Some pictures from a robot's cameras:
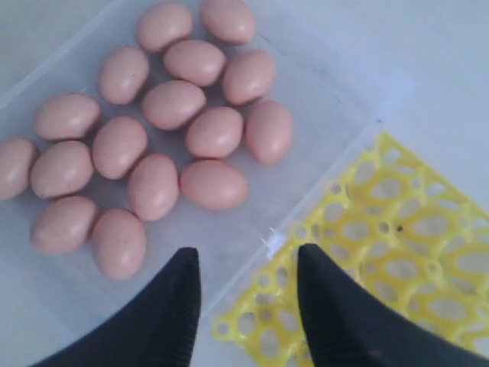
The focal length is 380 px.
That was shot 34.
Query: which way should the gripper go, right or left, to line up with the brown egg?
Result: left
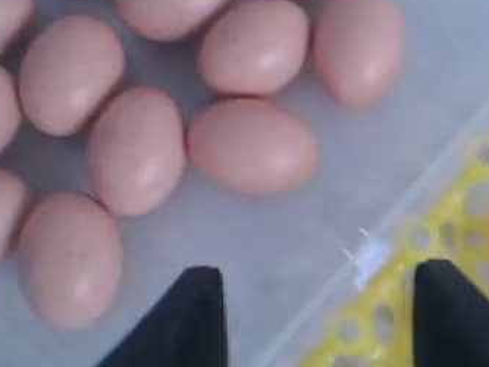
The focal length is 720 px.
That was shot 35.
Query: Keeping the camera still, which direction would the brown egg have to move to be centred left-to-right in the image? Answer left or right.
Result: right
